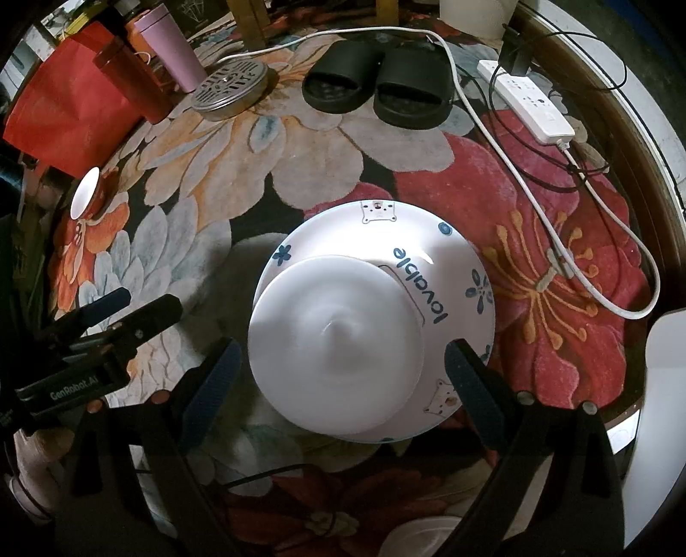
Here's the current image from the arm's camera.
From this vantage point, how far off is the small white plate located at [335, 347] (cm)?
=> 16.2
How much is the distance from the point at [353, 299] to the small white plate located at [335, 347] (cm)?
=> 3.4
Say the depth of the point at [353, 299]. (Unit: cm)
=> 15.8
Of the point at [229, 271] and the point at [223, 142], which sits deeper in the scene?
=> point at [223, 142]
